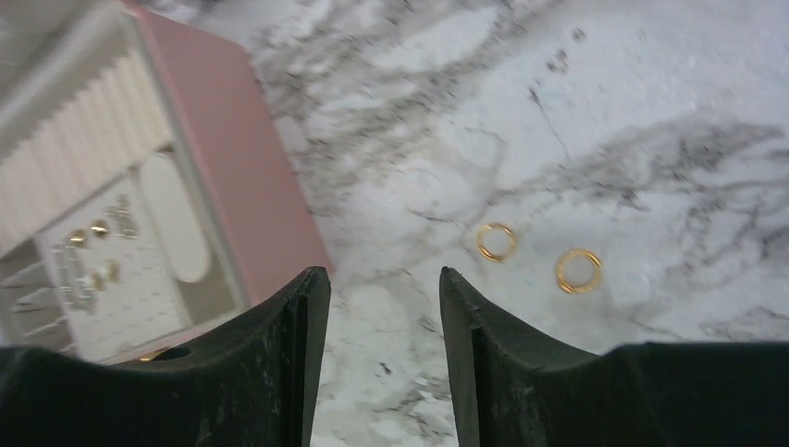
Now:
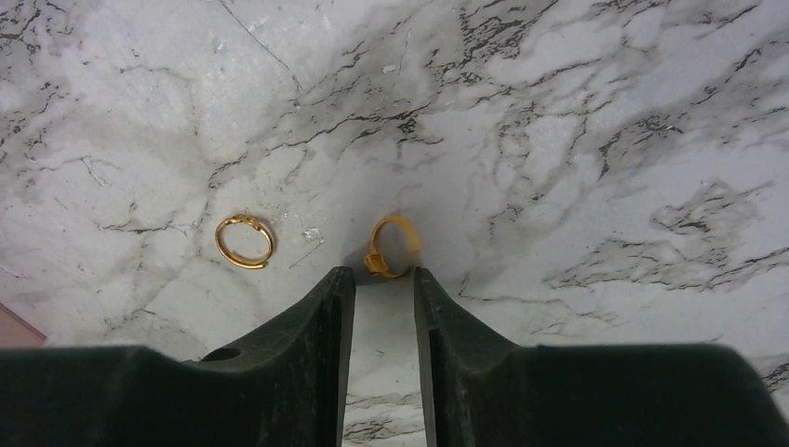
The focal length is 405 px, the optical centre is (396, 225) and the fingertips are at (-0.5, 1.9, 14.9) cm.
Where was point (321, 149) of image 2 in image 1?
[567, 197]
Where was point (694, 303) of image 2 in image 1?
out of view
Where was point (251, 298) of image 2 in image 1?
[480, 281]
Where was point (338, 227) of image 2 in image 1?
[559, 248]
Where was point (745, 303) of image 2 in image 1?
out of view
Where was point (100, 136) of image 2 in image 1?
[438, 160]
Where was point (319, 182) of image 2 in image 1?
[558, 217]
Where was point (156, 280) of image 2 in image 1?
[424, 253]
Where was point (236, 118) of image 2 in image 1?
[522, 168]
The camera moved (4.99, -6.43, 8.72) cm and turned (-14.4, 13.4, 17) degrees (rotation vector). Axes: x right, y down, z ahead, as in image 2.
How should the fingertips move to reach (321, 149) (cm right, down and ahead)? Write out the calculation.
In image 1: (567, 197)
Lens distortion: small
With the camera's turn undone = (567, 197) rotated by (14.4, -13.4, -17) degrees = (441, 61)
Parallax in x = 441 - 321 = 120 px
Pixels from centre = 441 - 396 = 45 px
Depth = (focal length * move right - pixels from centre * move ahead) / parallax = (405 * 4.99 - 45 * 8.72) / 120 = (2020.95 - 392.4) / 120 = 1628.55 / 120 = 13.6 cm
Right of the camera = (x - centre x) * depth / focal length = (321 - 396) * 13.6 / 405 = -2.5 cm
Down from the camera = (y - centre y) * depth / focal length = (149 - 225) * 13.6 / 405 = -2.6 cm
Offset = (right, down, depth) - fingertips = (-2.5, -2.6, 13.6) - (-0.5, 1.9, 14.9) = (-2.0, -4.5, -1.3) cm
If I closed now, would that point be between the fingertips? no
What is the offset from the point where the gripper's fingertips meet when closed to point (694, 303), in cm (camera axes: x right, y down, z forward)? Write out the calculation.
In image 1: out of view, so can't triangulate
Estimated depth ~ 14.9 cm
Right of the camera = (x - centre x) * depth / focal length = (694 - 396) * 14.9 / 405 = 11.0 cm
Down from the camera = (y - centre y) * depth / focal length = (303 - 225) * 14.9 / 405 = 2.9 cm
Offset = (right, down, depth) - fingertips = (11.0, 2.9, 14.9) - (-0.5, 1.9, 14.9) = (11.5, 1.0, 0.0) cm
If I closed now, would that point be between the fingertips? no
